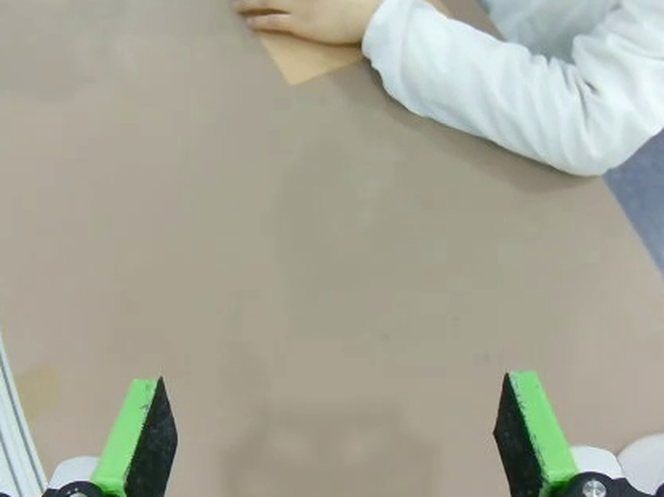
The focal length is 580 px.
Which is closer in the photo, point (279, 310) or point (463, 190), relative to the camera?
point (279, 310)

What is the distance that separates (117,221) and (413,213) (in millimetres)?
272

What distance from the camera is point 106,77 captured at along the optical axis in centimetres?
56.7

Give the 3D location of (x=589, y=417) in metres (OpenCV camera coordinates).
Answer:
(0.225, 0.151, 0.464)

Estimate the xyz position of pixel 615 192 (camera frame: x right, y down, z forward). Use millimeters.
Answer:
(816, -158, 1541)

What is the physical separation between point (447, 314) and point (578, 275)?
135mm

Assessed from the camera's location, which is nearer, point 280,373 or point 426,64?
point 280,373

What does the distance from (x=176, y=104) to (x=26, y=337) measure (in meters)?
0.27

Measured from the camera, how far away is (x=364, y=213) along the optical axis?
52.4cm

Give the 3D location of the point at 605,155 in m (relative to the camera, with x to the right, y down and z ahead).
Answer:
(0.253, -0.085, 0.495)

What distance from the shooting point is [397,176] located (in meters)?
0.54

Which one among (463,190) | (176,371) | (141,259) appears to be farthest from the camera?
(463,190)

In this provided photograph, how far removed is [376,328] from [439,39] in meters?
0.27

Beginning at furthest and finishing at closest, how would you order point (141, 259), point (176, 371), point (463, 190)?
1. point (463, 190)
2. point (141, 259)
3. point (176, 371)

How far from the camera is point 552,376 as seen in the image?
1.566ft

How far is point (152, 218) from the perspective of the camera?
51.5 cm

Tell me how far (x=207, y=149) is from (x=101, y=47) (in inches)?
7.49

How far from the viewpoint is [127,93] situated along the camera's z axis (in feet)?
1.84

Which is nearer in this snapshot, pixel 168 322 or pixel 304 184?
pixel 168 322

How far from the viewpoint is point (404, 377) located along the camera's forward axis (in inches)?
18.64

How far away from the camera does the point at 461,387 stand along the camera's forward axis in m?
0.47

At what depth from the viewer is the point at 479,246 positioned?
51.7 centimetres

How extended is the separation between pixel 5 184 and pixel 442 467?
1.600ft
